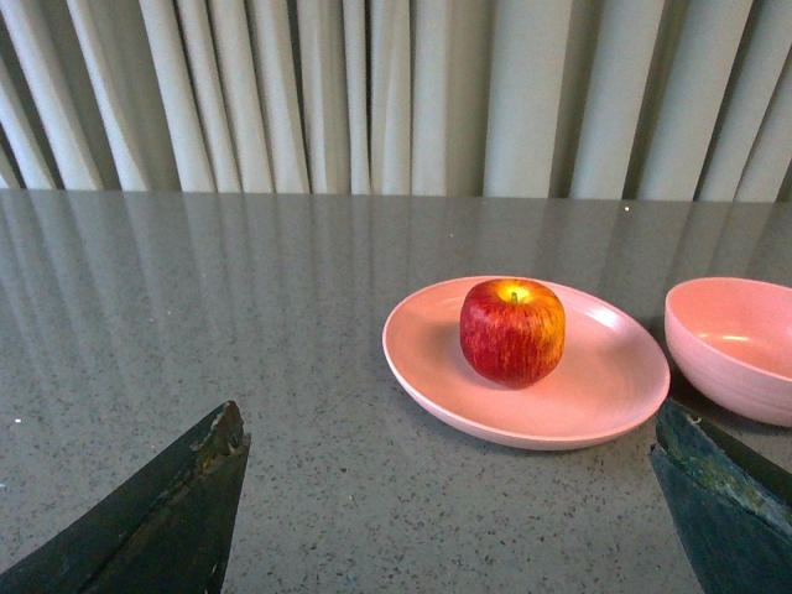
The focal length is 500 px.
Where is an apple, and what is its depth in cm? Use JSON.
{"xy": [512, 318], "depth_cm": 30.2}
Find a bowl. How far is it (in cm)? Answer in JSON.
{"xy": [727, 324], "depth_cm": 37.8}
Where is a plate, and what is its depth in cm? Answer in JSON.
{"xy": [606, 386], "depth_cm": 34.1}
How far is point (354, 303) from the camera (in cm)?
44.6
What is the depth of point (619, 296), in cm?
46.9
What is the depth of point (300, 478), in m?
0.272
